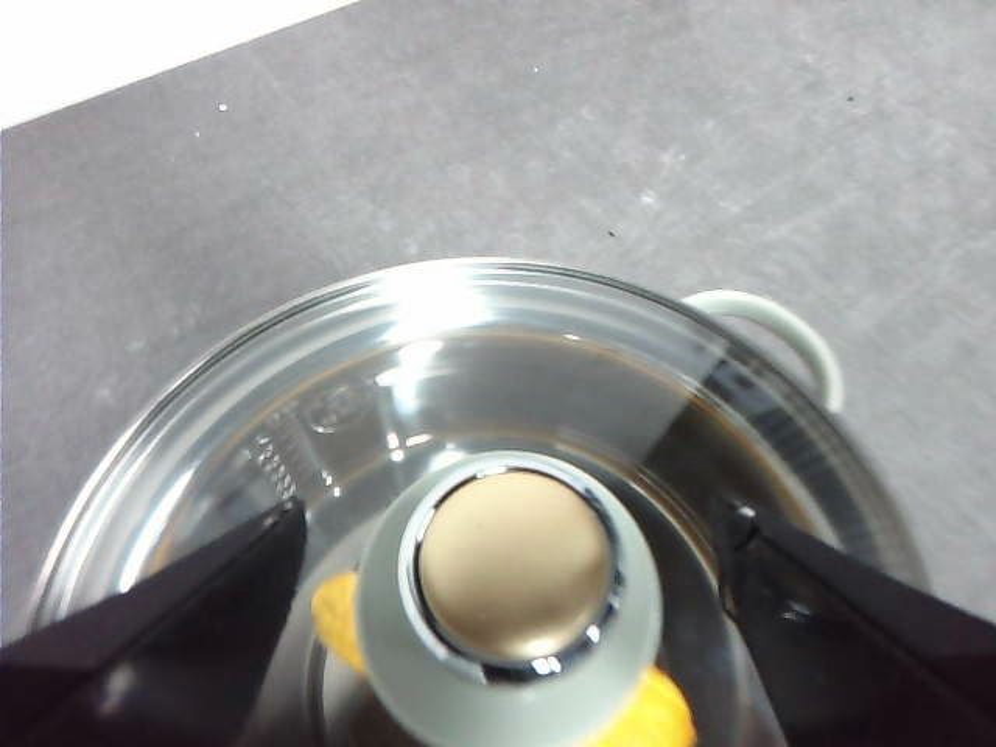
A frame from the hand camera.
If the wrist rolled 180 degrees so the camera is upside down, would the corn near (662,719) show up to the right or left of the lid near (467,403)?
Answer: left
If the corn near (662,719) slid straight toward the gripper, which way would it move across this image, right or left?
Answer: left
